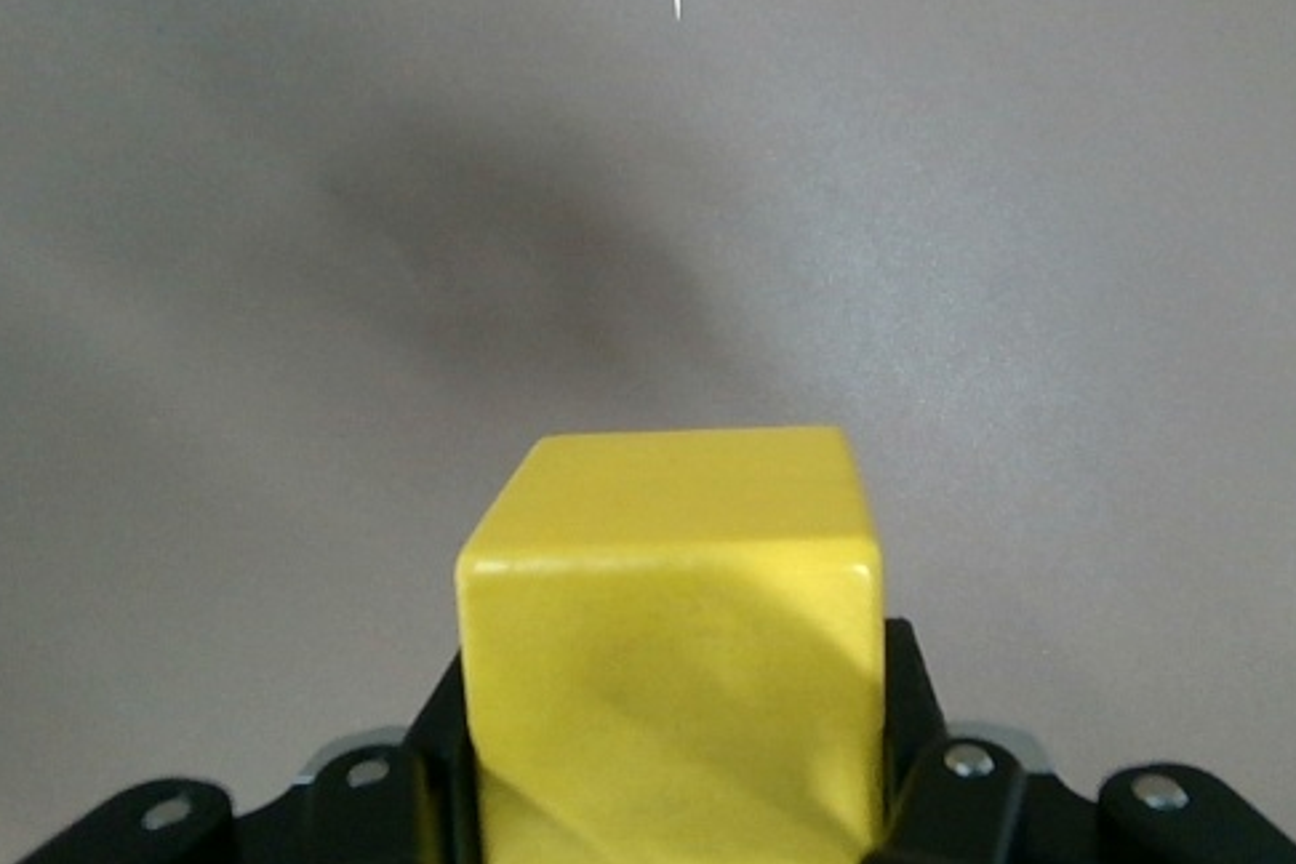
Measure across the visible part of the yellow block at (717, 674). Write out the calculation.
Physical span ≈ 4.8 cm
Opposite edges: (468, 684), (881, 669)
Apparent span = √((881 - 468)² + (684 - 669)²) = 413 px
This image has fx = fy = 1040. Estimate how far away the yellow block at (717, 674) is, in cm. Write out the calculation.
Depth = focal length · physical span / apparent span = 1040 · 4.8 / 413 = 12.1 cm
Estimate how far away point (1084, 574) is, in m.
0.305
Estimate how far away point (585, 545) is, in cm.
11.9
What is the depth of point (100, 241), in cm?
27.8
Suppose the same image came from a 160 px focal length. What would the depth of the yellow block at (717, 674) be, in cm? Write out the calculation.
Depth = focal length · physical span / apparent span = 160 · 4.8 / 413 = 1.9 cm
